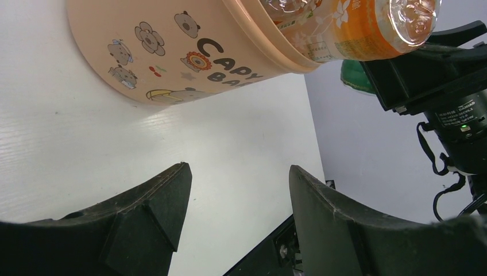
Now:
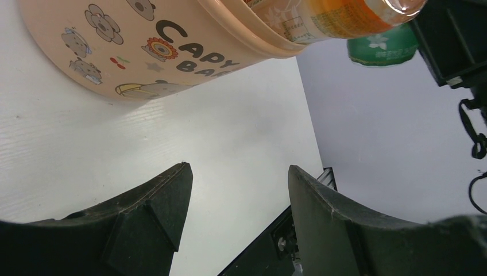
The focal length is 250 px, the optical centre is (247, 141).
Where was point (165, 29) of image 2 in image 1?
[205, 45]
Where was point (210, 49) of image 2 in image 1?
[240, 64]
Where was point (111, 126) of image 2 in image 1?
[135, 127]
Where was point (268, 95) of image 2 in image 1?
[275, 107]
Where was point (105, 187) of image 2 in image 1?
[126, 183]
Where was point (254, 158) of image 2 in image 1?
[260, 166]
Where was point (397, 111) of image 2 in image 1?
[397, 129]
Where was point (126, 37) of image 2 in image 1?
[168, 50]
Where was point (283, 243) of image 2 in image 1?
[284, 250]
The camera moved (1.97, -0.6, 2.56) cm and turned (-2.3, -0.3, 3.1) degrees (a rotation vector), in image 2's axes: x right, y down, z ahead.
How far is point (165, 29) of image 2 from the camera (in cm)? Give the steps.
In image 1: (205, 45)
Lens distortion: small
With the camera's turn undone = (205, 45) rotated by (2.3, 0.3, -3.1) degrees = (200, 36)
Shift in x = 200 - 165 = 35 px
Pixels from centre = 200 - 247 = -47 px
Depth = (focal length * move right - pixels from centre * move ahead) / shift = (250 * 1.97 - (-47) * 2.56) / 35 = (492.5 - (-120.32)) / 35 = 612.82 / 35 = 17.5 cm
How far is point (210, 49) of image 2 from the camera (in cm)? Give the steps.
In image 1: (240, 64)
Lens distortion: small
With the camera's turn undone = (240, 64) rotated by (2.3, 0.3, -3.1) degrees = (237, 53)
Shift in x = 237 - 210 = 27 px
Pixels from centre = 237 - 247 = -10 px
Depth = (focal length * move right - pixels from centre * move ahead) / shift = (250 * 1.97 - (-10) * 2.56) / 27 = (492.5 - (-25.6)) / 27 = 518.1 / 27 = 19.2 cm
